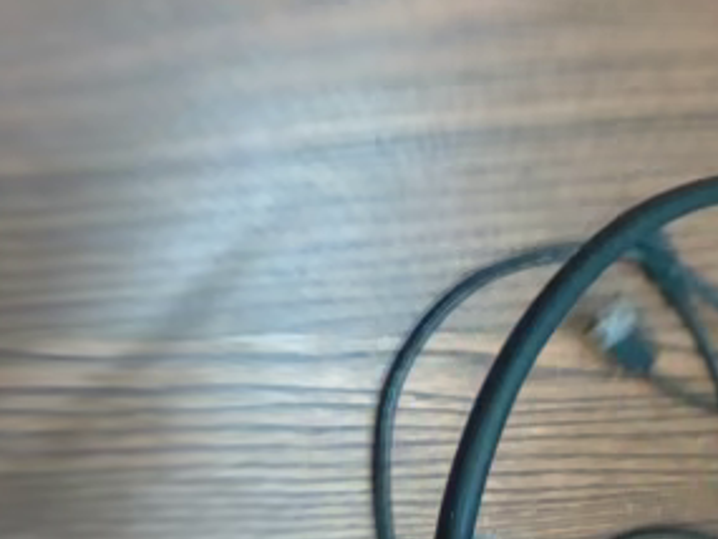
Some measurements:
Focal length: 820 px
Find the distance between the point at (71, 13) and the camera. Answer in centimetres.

About 25 centimetres.

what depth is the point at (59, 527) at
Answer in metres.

The camera is 0.24 metres from the point at (59, 527).

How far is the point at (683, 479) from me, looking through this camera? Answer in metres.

Depth: 0.30 metres.

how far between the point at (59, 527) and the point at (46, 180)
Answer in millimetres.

Estimated: 98 millimetres.

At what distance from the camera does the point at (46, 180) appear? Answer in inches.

Looks like 10 inches.

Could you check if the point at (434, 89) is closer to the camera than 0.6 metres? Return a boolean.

true

